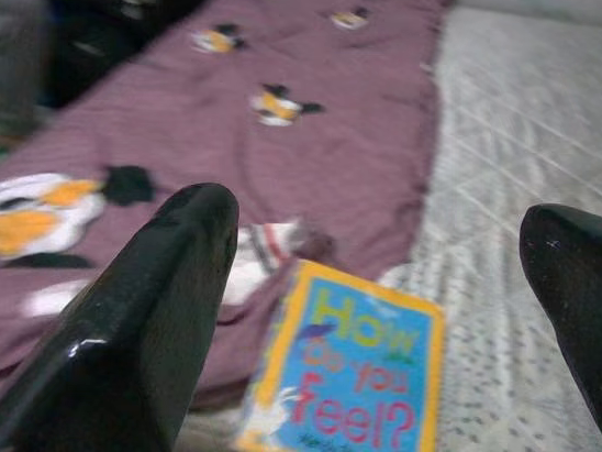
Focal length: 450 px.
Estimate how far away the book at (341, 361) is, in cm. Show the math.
Real size ≈ 17.5 cm
Opposite edges: (264, 355), (440, 370)
Size in the image = sqrt((440 - 264)^2 + (370 - 355)^2) = 177 px
Distance = focal length * real size / size in the image = 450 * 17.5 / 177 = 44.5 cm
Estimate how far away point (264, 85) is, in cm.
87.8
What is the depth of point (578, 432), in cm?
42.6
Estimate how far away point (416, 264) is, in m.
0.580
